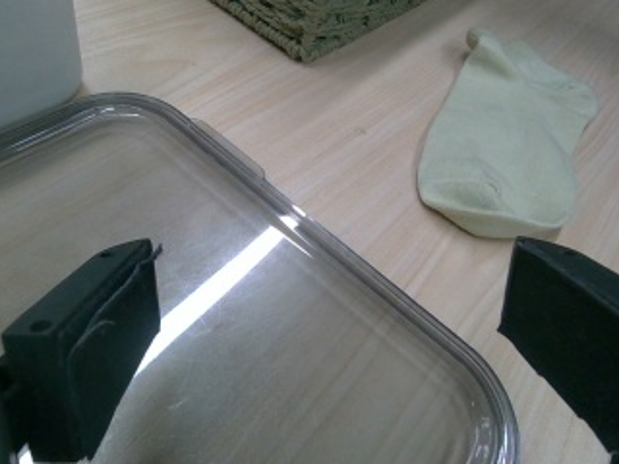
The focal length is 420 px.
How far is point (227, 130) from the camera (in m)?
0.189
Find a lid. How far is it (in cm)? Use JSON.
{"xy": [302, 370], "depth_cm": 13.4}
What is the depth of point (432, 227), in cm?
18.2
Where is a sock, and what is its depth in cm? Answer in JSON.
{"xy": [496, 171], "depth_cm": 21.1}
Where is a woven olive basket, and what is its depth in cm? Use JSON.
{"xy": [308, 26], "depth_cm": 20.9}
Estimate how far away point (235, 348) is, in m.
0.133
